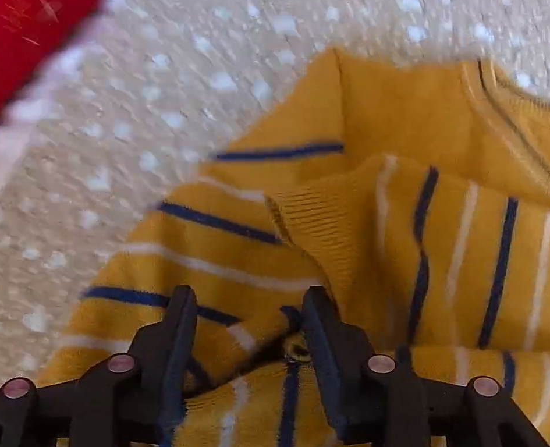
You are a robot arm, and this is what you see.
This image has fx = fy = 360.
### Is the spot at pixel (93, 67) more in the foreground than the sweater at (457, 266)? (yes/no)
No.

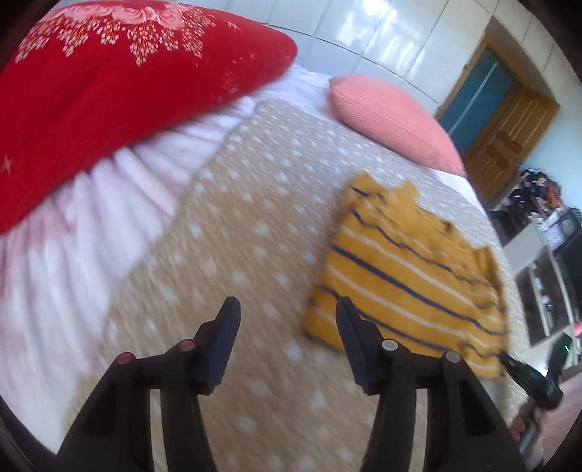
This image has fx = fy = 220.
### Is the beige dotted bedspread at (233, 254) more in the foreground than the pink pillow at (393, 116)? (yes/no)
Yes.

